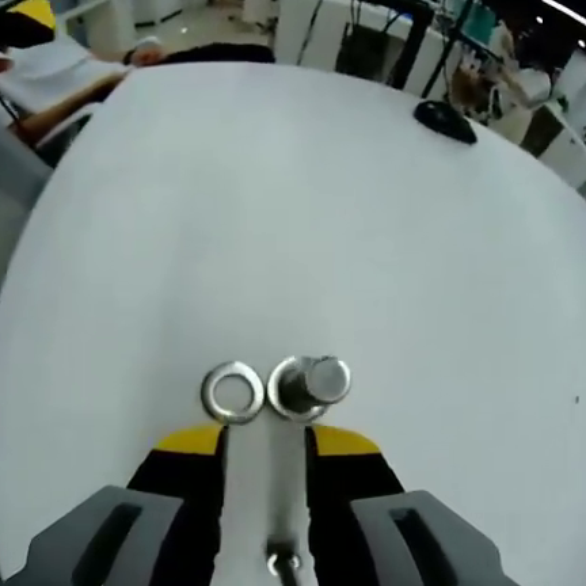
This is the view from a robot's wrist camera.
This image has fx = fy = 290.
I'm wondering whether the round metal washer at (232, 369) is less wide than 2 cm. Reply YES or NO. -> NO
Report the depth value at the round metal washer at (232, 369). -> 15.9 cm
